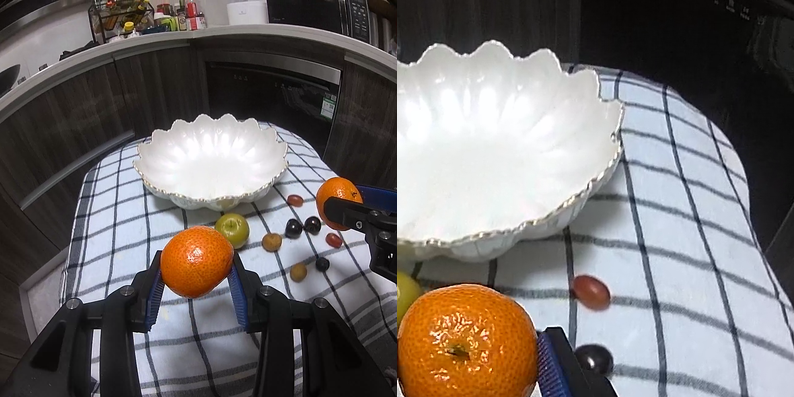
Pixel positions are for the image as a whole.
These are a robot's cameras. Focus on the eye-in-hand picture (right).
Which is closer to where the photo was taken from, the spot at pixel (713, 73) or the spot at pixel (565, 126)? the spot at pixel (565, 126)
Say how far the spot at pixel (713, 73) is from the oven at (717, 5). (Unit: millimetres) 110 millimetres
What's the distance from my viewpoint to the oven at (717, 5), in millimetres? 560 millimetres
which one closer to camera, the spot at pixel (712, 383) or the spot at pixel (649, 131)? the spot at pixel (712, 383)
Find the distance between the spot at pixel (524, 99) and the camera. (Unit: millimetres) 421 millimetres
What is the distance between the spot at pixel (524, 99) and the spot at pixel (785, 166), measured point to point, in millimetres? 385 millimetres
